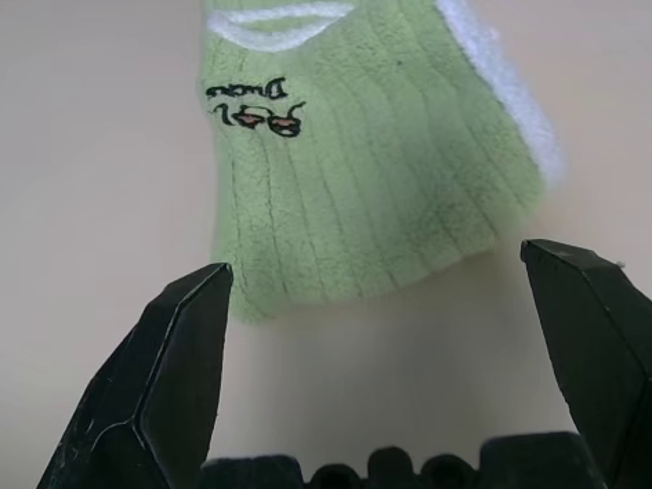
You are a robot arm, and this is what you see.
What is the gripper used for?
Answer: It is used for grasping and holding objects.
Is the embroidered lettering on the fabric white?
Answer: No, the lettering is black.
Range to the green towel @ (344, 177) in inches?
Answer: 7.9
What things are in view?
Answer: A green ribbed cloth item with white trim, black gripper fingers, and a pale surface.
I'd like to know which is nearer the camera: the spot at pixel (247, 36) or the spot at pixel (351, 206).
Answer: spot at pixel (351, 206)
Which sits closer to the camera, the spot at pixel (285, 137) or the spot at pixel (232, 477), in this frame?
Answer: spot at pixel (232, 477)
